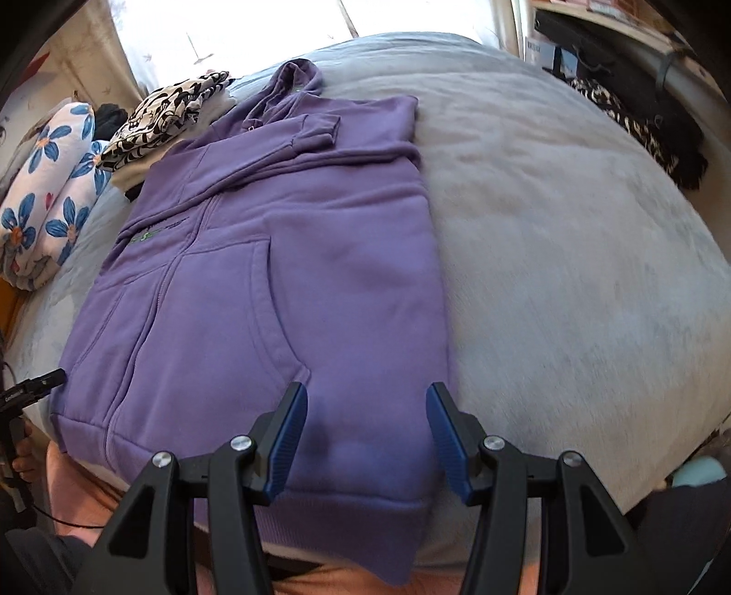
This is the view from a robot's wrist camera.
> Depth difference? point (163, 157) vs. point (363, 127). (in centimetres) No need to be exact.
8
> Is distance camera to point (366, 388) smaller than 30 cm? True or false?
True.
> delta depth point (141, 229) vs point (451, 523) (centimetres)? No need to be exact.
23
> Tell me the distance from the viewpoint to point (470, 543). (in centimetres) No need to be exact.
9
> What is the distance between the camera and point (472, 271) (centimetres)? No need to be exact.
18
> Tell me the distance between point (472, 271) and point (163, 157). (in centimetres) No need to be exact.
57
